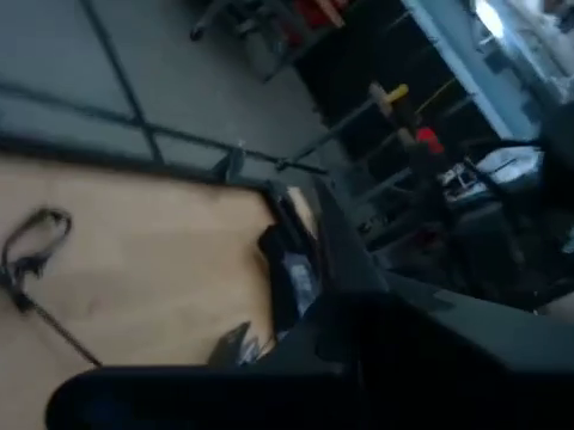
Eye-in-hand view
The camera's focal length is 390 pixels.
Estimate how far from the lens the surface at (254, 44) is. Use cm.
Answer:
403.9 cm.
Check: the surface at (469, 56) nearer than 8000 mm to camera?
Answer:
yes
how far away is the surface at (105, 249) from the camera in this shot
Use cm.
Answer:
Somewhere near 41.7 cm.
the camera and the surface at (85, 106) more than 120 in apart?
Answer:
no
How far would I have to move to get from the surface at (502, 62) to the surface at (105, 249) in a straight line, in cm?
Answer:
My estimate is 478.6 cm.
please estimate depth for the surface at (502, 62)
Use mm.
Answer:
It's 4060 mm away.
